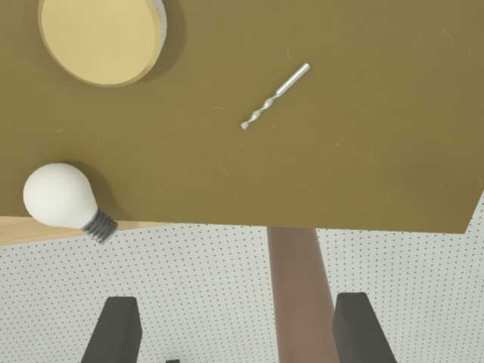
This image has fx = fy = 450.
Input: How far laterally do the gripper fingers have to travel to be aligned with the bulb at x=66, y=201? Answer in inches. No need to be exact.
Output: My estimate is 5 in to the left.
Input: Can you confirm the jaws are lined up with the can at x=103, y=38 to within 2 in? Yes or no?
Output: No.
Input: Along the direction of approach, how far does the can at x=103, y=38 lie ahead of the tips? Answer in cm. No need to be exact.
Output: 22 cm.
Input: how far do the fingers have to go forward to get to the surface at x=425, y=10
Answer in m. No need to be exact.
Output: It's 0.25 m.
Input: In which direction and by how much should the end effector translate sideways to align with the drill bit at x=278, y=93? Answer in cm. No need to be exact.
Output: Just about 4 cm to the right.
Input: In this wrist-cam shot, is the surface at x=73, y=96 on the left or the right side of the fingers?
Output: The surface at x=73, y=96? left.
